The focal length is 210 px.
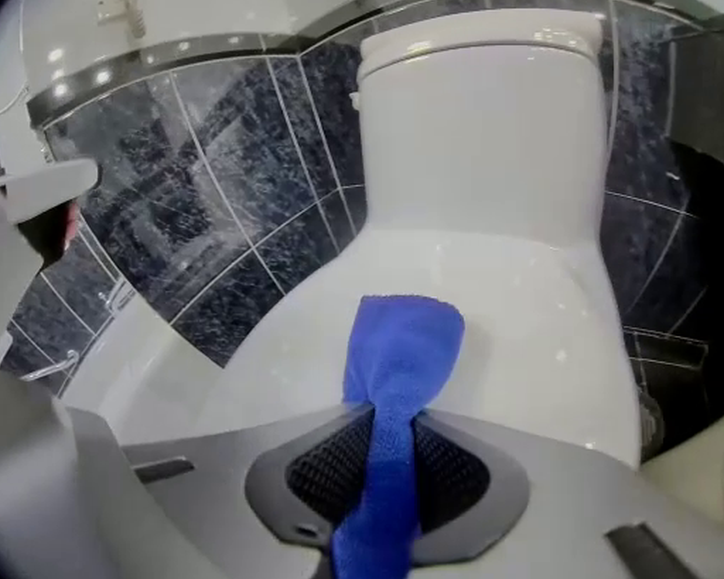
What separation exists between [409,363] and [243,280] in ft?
1.507

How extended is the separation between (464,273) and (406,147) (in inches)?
8.18

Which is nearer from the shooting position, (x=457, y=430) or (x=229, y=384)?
(x=457, y=430)

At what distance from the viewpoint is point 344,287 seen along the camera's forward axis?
256 millimetres

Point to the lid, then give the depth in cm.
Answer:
[535,325], 14.7 cm

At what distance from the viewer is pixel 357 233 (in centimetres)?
75.6

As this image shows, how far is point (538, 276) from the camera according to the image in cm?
18.4

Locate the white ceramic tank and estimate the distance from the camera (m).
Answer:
(484,115), 0.192 m

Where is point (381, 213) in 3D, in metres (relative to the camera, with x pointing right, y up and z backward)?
(0.034, 0.145, -0.395)

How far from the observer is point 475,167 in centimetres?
23.8

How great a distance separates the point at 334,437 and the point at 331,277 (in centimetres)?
21.4

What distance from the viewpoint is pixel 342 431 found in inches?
3.11

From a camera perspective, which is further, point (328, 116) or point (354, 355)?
point (328, 116)

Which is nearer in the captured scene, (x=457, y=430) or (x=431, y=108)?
(x=457, y=430)

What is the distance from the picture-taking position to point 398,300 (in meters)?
0.119

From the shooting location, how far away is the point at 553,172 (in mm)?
186

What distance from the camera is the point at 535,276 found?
186mm

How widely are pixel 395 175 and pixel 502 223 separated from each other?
0.610ft

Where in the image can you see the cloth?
(396,352)

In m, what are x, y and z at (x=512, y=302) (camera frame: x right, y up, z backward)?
(0.144, -0.012, -0.174)
